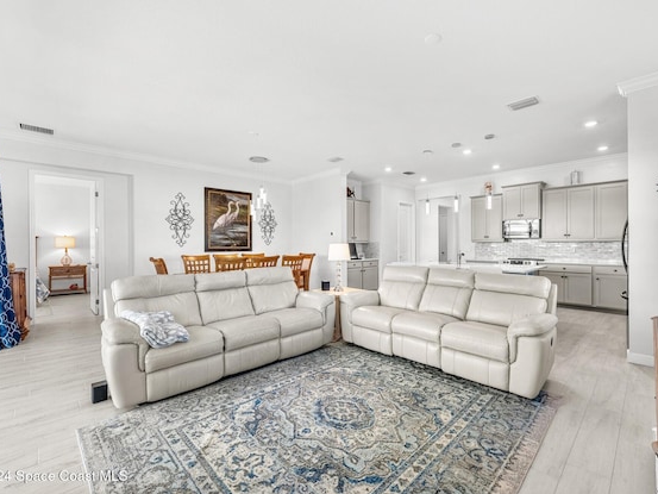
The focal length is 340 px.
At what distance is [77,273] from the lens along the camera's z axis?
8434 millimetres

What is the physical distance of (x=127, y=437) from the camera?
224 cm

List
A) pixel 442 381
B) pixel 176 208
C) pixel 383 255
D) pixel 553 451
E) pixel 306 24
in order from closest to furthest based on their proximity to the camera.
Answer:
pixel 553 451
pixel 306 24
pixel 442 381
pixel 176 208
pixel 383 255

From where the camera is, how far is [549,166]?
20.4ft

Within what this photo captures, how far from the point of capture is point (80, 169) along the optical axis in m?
5.41

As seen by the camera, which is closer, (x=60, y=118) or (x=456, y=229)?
(x=60, y=118)

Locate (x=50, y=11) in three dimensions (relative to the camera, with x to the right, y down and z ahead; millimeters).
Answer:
(-1815, -1545, 2308)

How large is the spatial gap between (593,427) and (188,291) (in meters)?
3.65

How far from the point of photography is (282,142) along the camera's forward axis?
4981 mm

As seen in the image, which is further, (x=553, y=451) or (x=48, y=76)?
(x=48, y=76)

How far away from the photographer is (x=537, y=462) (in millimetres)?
1851

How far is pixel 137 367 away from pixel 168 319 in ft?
1.71

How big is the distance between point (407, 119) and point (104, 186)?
488 cm

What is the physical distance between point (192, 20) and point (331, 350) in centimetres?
324

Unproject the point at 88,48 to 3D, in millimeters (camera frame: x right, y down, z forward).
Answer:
(-1840, -1530, 2695)

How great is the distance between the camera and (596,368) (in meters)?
3.13

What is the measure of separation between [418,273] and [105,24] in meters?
3.61

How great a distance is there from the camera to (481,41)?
2.42m

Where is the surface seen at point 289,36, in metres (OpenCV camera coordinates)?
(-0.28, -1.53, 2.45)

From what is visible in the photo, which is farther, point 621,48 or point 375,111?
point 375,111

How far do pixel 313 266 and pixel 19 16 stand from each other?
572 cm

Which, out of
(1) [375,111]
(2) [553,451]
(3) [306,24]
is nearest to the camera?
(2) [553,451]

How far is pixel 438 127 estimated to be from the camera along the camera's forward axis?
426cm
